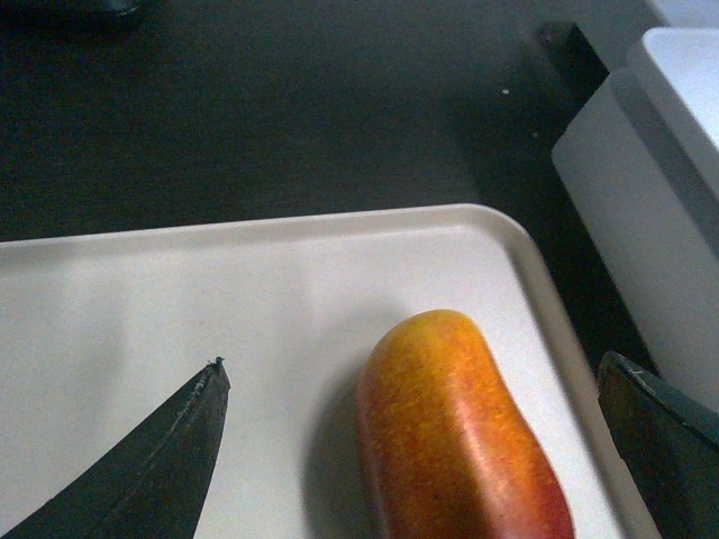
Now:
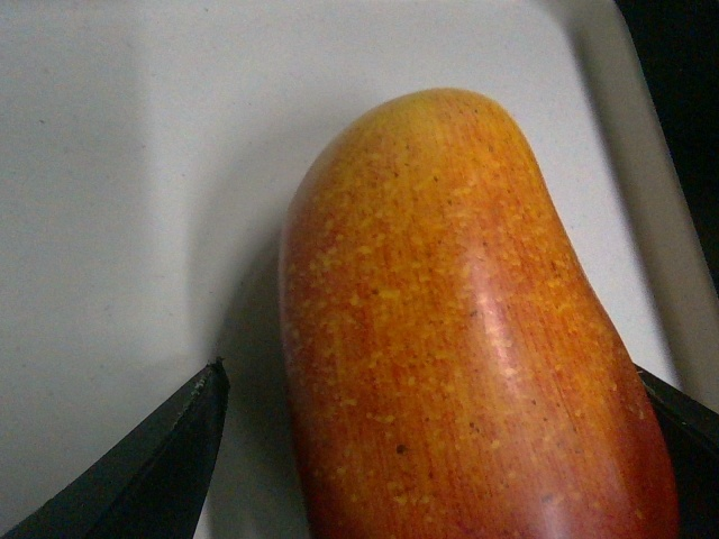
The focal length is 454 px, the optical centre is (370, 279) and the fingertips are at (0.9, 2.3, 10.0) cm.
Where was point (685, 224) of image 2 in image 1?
[583, 363]
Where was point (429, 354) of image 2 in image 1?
[444, 452]
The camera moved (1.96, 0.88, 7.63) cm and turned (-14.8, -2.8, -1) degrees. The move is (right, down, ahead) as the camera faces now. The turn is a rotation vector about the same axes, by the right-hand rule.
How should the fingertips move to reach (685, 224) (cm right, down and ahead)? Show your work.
Match in image 1: (583, 363)
Lens distortion: small
With the camera's turn undone = (583, 363) rotated by (14.8, 2.8, 1) degrees = (607, 249)
Parallax in x = 607 − 685 = -78 px
Pixels from centre = 607 − 370 = 237 px
Depth = (focal length × move right − pixels from centre × move ahead) / parallax = (454 × 1.96 − 237 × 7.63) / (-78) = (889.84 − 1808.31) / (-78) = -918.47 / (-78) = 11.8 cm
Right of the camera = (x − centre x) × depth / focal length = (685 − 370) × 11.8 / 454 = 8.2 cm
Down from the camera = (y − centre y) × depth / focal length = (224 − 279) × 11.8 / 454 = -1.4 cm
Offset = (right, down, depth) − fingertips = (8.2, -1.4, 11.8) − (0.9, 2.3, 10.0) = (7.3, -3.7, 1.8) cm
If I closed now, would that point be between the fingertips? no
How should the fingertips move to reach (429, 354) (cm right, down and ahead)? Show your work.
Match in image 1: (444, 452)
Lens distortion: small, but the point shifts too little to triangulate reliably
Depth ≈ 6.1 cm
Right of the camera = (x − centre x) × depth / focal length = (429 − 370) × 6.1 / 454 = 0.8 cm
Down from the camera = (y − centre y) × depth / focal length = (354 − 279) × 6.1 / 454 = 1.0 cm
Offset = (right, down, depth) − fingertips = (0.8, 1.0, 6.1) − (0.9, 2.3, 10.0) = (-0.1, -1.3, -3.9) cm
If I closed now, would that point be between the fingertips? no
